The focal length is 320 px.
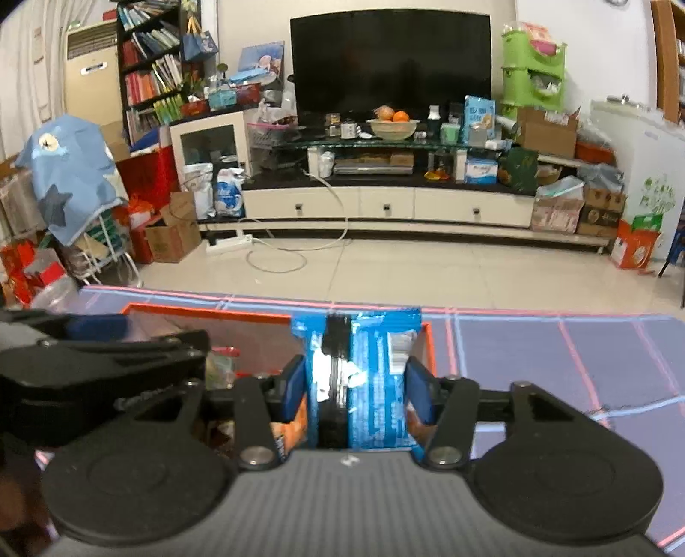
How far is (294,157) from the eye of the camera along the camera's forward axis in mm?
1593

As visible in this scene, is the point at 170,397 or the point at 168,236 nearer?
the point at 170,397

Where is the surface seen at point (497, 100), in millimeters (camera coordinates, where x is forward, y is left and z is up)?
(1509, -843, 1078)

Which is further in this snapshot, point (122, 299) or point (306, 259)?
point (306, 259)

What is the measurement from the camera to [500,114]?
1.483 meters

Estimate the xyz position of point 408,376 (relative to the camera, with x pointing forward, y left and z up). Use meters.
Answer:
(0.120, -0.021, -0.036)

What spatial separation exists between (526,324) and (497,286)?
84.3 centimetres

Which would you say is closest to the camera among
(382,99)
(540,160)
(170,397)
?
(170,397)

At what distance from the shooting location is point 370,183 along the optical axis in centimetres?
133.6

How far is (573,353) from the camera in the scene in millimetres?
310

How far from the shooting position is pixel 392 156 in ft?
4.448

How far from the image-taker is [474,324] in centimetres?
37.2

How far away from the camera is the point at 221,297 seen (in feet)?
1.450

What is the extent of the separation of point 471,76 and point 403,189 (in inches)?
27.71

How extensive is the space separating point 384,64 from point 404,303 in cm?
115.1

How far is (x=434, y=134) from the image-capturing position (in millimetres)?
1319

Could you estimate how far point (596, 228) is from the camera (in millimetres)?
1227

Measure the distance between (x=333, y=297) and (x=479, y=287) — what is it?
0.545 meters

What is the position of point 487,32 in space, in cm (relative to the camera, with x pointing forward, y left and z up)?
(107.5, -64.8, 121.8)

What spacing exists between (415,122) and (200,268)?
117.3 centimetres

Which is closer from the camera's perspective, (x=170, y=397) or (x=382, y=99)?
(x=170, y=397)

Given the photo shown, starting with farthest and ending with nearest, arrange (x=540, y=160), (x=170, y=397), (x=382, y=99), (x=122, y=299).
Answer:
1. (x=382, y=99)
2. (x=540, y=160)
3. (x=122, y=299)
4. (x=170, y=397)

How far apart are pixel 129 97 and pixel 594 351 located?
2579 millimetres
